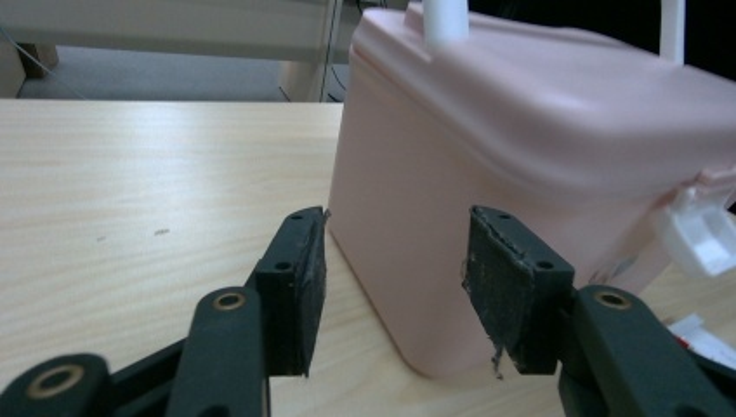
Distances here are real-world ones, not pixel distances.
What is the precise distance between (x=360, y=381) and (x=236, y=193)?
16.9 centimetres

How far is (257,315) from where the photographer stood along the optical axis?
0.064 metres

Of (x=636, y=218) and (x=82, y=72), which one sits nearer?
(x=636, y=218)

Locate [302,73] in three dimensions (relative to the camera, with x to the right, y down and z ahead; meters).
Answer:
(-0.298, -0.629, 1.763)

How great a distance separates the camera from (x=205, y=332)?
61 mm

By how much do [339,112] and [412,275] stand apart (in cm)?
31.4

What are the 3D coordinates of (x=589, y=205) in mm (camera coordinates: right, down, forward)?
(72, -1, 120)

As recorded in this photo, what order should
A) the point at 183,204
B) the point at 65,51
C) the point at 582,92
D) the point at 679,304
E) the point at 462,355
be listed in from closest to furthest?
1. the point at 582,92
2. the point at 462,355
3. the point at 183,204
4. the point at 679,304
5. the point at 65,51

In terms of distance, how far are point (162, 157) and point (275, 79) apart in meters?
2.045

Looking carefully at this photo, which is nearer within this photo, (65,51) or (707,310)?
(707,310)

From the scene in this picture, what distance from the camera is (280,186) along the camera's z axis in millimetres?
307

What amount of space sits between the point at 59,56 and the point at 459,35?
239.1 centimetres

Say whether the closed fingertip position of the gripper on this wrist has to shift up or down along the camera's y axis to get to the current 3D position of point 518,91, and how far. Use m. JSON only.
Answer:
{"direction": "up", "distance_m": 0.046}

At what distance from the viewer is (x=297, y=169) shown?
0.334 meters

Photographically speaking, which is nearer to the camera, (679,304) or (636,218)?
(636,218)

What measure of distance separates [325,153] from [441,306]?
0.756 feet

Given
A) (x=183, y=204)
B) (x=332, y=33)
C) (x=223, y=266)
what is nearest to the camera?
(x=223, y=266)

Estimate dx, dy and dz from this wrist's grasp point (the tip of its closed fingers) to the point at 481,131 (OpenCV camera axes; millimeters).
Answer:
(31, -34, 22)

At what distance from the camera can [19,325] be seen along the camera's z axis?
17.5 centimetres

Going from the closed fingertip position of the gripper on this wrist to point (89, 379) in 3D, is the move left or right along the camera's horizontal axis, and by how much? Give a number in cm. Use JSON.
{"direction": "left", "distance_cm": 5.0}

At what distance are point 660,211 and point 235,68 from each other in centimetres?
237.2

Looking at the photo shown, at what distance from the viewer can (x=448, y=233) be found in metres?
0.161

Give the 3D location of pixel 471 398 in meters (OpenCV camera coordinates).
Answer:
(0.055, 0.100, 0.196)

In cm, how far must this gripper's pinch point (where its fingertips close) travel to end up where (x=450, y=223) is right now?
5.3

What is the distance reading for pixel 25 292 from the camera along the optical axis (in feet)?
0.619

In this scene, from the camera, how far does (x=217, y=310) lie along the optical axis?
66mm

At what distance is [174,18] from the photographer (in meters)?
1.272
